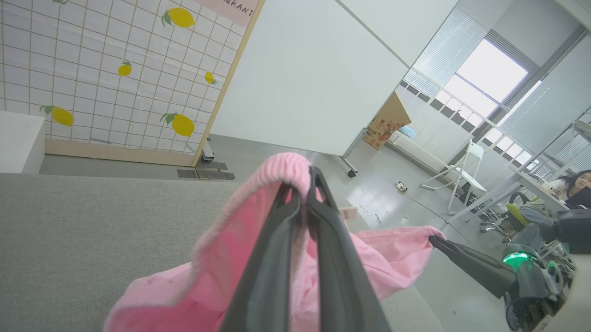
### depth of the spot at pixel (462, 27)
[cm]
270.5 cm

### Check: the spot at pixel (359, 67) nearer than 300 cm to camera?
yes

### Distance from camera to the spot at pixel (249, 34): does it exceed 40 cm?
yes

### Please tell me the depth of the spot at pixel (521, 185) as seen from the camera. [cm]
206.9 cm

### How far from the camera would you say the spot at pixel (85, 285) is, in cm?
22.6 cm

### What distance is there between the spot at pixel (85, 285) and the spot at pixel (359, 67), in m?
1.331 m

